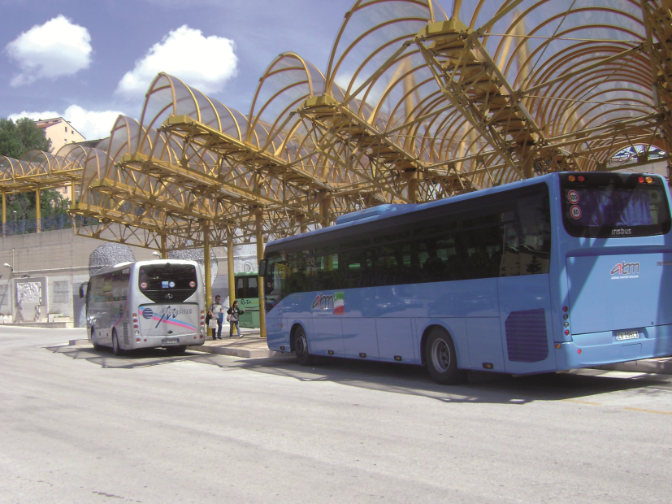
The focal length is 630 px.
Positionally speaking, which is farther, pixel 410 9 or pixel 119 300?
pixel 119 300

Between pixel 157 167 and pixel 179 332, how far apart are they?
5549mm

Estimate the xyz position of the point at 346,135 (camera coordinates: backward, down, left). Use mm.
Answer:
(-17982, -3318, -303)

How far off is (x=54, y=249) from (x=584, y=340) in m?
49.4

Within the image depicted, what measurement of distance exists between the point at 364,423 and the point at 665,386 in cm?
519

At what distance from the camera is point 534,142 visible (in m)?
17.8

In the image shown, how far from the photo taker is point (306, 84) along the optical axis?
60.1 ft

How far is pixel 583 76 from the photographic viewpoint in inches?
674

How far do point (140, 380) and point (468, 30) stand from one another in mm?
10305

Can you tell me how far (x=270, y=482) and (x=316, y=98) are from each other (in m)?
11.4

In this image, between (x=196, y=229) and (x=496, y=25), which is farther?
(x=196, y=229)

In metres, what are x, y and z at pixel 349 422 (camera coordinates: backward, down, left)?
(-8.24, 2.22, -0.17)

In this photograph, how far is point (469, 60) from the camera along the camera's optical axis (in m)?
13.0

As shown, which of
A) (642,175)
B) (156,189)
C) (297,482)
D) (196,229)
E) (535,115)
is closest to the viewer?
(297,482)

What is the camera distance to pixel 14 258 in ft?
176

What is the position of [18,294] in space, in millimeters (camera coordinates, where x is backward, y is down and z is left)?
(-50949, 3403, 25317)

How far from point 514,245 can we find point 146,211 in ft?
73.8

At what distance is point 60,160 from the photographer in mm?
49842

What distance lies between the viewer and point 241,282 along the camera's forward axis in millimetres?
41432

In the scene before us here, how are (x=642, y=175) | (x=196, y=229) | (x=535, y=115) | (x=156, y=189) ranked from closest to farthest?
1. (x=642, y=175)
2. (x=535, y=115)
3. (x=156, y=189)
4. (x=196, y=229)

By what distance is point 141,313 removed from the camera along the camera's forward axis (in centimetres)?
2058

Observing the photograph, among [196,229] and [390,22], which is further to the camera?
[196,229]

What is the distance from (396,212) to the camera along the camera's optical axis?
12.7 meters
